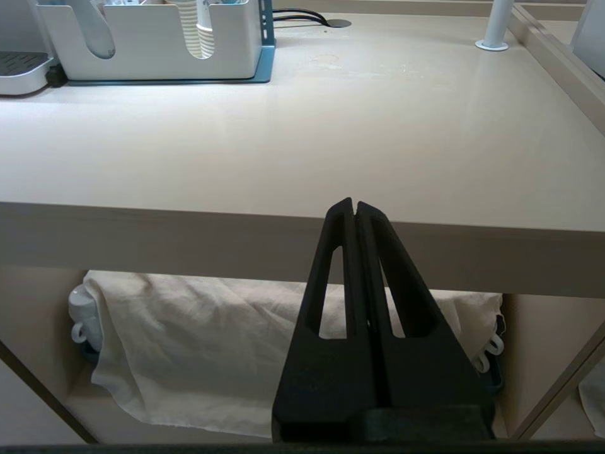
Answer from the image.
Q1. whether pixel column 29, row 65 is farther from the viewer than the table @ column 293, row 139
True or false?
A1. true

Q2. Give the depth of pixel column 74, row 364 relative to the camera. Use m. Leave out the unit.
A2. 0.79

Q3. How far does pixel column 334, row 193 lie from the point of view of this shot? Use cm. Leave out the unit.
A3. 41

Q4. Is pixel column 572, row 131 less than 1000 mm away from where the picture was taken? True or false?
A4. true

